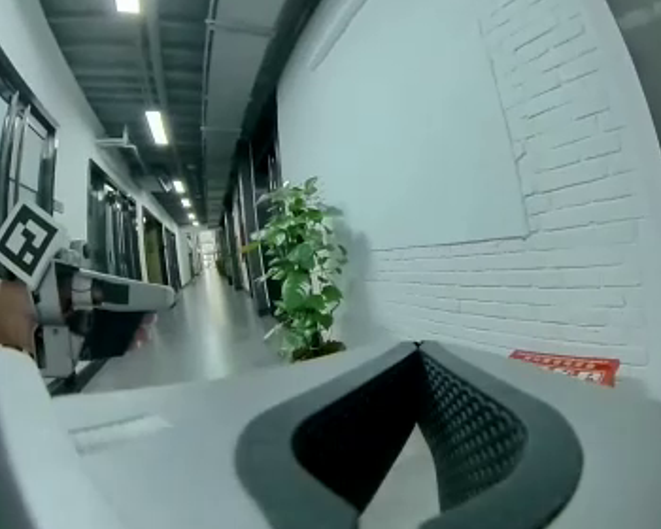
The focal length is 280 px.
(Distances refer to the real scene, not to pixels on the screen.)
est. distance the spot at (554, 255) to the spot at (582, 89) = 51.9cm
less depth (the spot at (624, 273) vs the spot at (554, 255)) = the spot at (624, 273)
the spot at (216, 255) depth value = 704.2cm
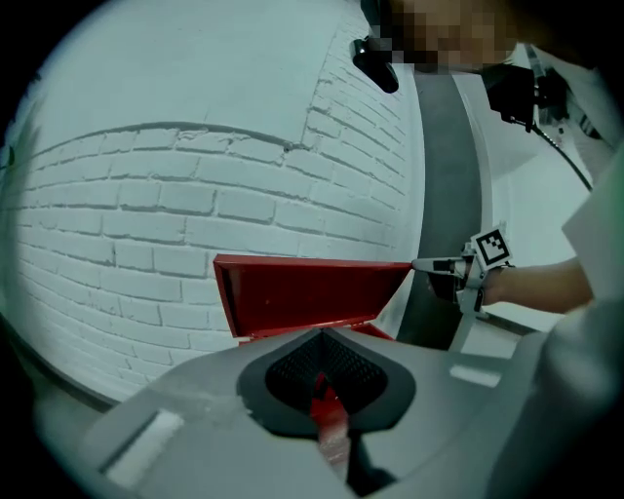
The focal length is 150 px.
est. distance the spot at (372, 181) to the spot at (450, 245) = 30.7cm
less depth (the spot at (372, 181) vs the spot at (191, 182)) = the spot at (191, 182)
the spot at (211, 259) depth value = 25.9cm
